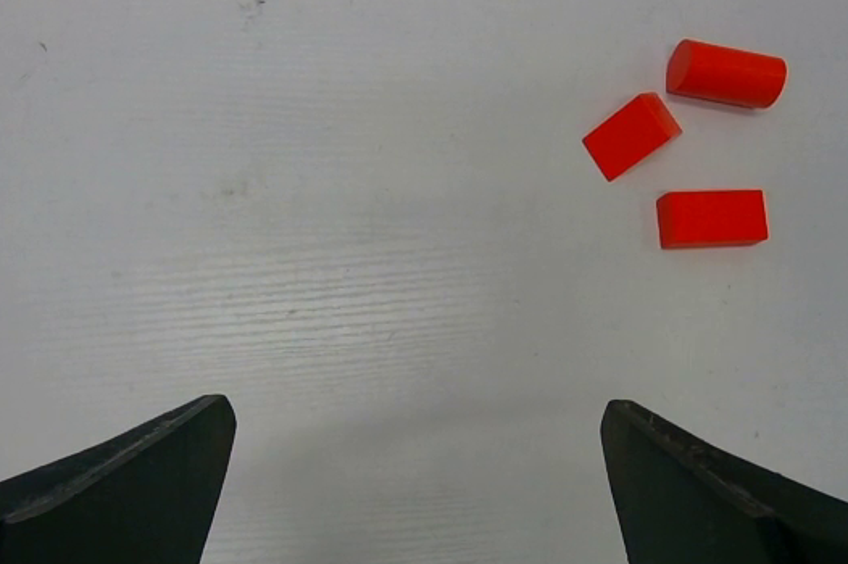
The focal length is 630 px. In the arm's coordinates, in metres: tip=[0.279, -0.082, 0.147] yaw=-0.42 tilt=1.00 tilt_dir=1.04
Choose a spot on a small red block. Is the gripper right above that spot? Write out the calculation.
Small red block: at (642, 128)
Where the gripper would land: (377, 410)
Gap right in the picture ≈ 0.120 m
Gap up in the picture ≈ 0.131 m
Picture right, in the arm's axes = (cos(yaw), sin(yaw)) = (cos(-0.42), sin(-0.42)) = (0.913, -0.408)
Picture up, in the arm's axes = (-sin(yaw), cos(yaw)) = (0.408, 0.913)
Move = gap right · picture right + gap up · picture up = 0.120 · (0.913, -0.408) + 0.131 · (0.408, 0.913) = (0.163, 0.071) m
Target = tip + move = (0.279, -0.082) + (0.163, 0.071) = (0.442, -0.011) m
Distance to move = √(0.163² + 0.071²) = 0.178 m
Lined up (within 0.02 m)? 0.178 ≥ 0.02, so no
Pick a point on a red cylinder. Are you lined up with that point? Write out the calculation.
Red cylinder: at (731, 76)
Where the gripper would land: (377, 410)
Gap right in the picture ≈ 0.162 m
Gap up in the picture ≈ 0.157 m
Picture right, in the arm's axes = (cos(yaw), sin(yaw)) = (cos(-0.42), sin(-0.42)) = (0.913, -0.408)
Picture up, in the arm's axes = (-sin(yaw), cos(yaw)) = (0.408, 0.913)
Move = gap right · picture right + gap up · picture up = 0.162 · (0.913, -0.408) + 0.157 · (0.408, 0.913) = (0.212, 0.077) m
Target = tip + move = (0.279, -0.082) + (0.212, 0.077) = (0.491, -0.005) m
Distance to move = √(0.212² + 0.077²) = 0.226 m
Lined up (within 0.02 m)? 0.226 ≥ 0.02, so no
